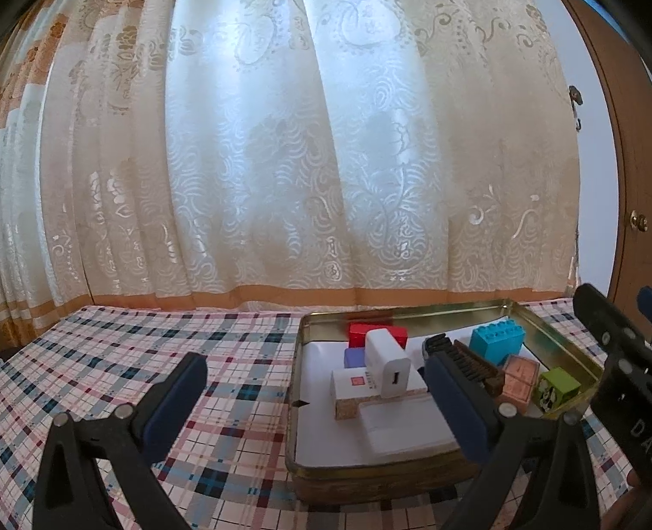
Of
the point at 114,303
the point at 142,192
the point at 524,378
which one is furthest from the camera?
the point at 114,303

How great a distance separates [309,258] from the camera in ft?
1.29

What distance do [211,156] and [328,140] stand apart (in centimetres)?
18.4

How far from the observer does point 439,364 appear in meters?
0.09

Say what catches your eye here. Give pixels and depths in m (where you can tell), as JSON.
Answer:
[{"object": "plaid cloth", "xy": [129, 351], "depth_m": 0.287}, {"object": "copper-pink box", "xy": [520, 379], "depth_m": 0.187}, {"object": "blue toy brick", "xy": [497, 342], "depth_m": 0.223}, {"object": "cream lace curtain", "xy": [322, 157]}, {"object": "gold tin tray", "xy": [379, 478], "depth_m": 0.109}, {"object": "brown comb", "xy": [473, 366], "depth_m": 0.199}]

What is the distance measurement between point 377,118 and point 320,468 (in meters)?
0.38

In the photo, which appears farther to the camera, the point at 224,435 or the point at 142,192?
the point at 142,192

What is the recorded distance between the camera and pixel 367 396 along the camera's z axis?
187 mm

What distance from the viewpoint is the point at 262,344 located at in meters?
0.32

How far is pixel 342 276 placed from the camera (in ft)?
1.30

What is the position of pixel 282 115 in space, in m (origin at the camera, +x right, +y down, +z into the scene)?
(-0.059, -0.209, 0.321)

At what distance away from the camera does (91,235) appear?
1.253 feet

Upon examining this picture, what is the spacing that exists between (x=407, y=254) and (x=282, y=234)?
18.8 centimetres

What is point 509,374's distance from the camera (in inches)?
7.74

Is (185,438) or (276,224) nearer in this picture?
(185,438)

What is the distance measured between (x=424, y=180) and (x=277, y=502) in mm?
390

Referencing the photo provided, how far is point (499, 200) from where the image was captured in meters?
0.34

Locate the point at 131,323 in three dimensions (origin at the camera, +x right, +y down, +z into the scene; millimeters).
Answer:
(-349, 100, 369)
